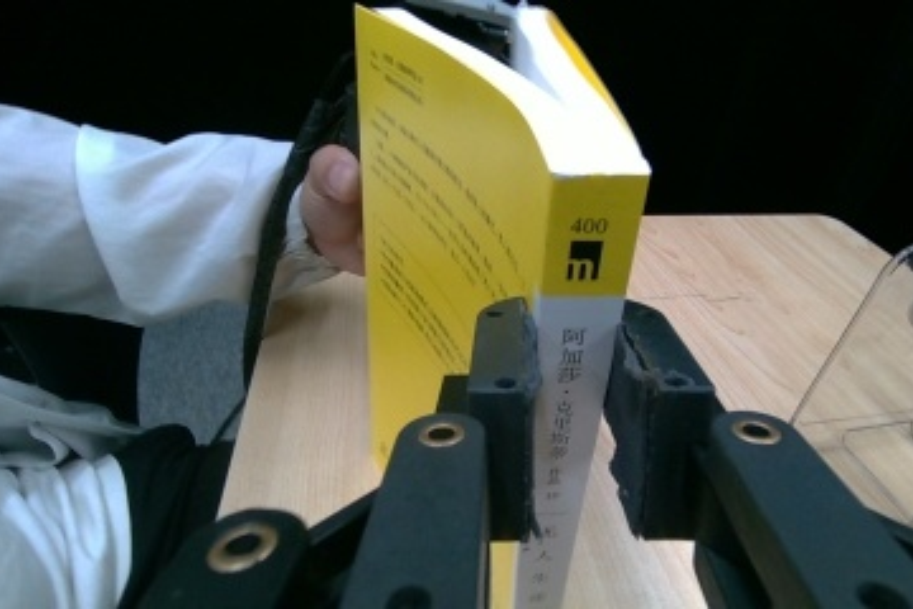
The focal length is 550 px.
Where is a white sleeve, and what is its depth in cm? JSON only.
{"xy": [125, 214], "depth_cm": 32.0}
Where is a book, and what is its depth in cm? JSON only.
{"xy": [505, 168], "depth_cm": 9.6}
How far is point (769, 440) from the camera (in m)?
0.069
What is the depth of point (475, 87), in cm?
10.6
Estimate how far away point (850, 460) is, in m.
0.333
